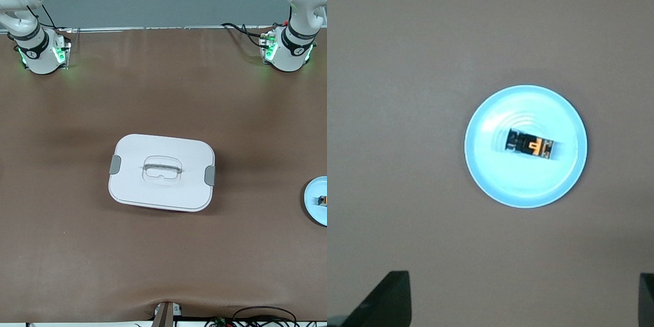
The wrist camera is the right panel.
Along the camera's viewing axis, pixel x=527, y=130 is 59.7 cm out.
Measured from the camera, the switch at x=531, y=143 is 56.4 cm away.
The distance from the camera to pixel x=463, y=306 is 63.4 cm.
Measured point to point, pixel x=640, y=121 and the switch at x=531, y=143 are 17.3 cm apart.
In this image, the depth of pixel x=584, y=237 is roughly 59.3 cm.
From the lens, pixel x=640, y=121 is about 56.9 cm away.
